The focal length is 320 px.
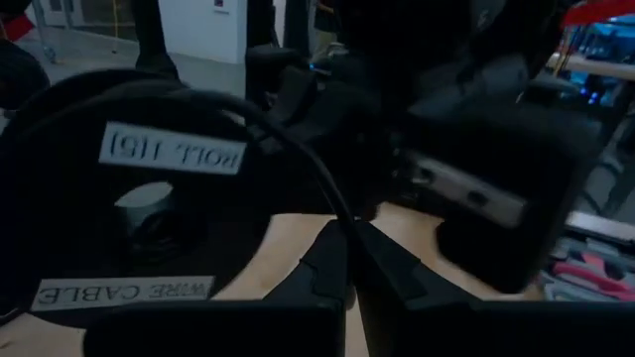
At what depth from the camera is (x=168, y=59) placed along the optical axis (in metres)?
0.688

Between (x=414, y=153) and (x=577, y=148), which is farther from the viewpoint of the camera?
(x=414, y=153)

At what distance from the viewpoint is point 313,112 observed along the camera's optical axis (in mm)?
138

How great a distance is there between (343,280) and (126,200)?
0.168ft

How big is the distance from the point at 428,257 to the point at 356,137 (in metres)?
0.382

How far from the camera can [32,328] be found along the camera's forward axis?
0.984ft

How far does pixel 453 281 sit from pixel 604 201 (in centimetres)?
255.9

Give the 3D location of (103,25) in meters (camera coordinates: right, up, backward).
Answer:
(-3.066, 2.199, -4.521)

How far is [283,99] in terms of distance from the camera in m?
0.151

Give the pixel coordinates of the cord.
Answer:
[336, 194]

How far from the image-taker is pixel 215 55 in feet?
15.193

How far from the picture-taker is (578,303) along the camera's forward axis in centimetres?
3.6

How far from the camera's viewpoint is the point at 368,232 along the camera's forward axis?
0.306 feet

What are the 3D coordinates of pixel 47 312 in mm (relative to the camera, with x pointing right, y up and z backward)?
(-63, -30, -74)

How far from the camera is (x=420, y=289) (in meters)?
0.062

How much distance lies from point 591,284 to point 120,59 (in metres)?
4.658

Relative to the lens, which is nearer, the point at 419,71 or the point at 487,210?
the point at 487,210

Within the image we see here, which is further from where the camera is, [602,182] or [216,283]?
[602,182]
